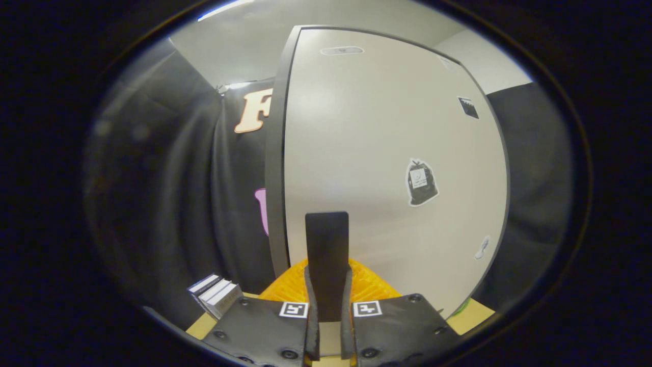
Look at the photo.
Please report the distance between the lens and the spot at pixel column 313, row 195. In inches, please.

Somewhere near 5.7 inches.

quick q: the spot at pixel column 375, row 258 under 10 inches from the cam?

Yes

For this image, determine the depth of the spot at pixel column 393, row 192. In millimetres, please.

I'd say 148 millimetres.

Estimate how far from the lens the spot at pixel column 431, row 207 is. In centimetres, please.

Estimated at 15.0 centimetres.

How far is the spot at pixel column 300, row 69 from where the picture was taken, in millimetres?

The camera is 145 millimetres from the spot at pixel column 300, row 69.

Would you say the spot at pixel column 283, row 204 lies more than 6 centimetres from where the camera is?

Yes

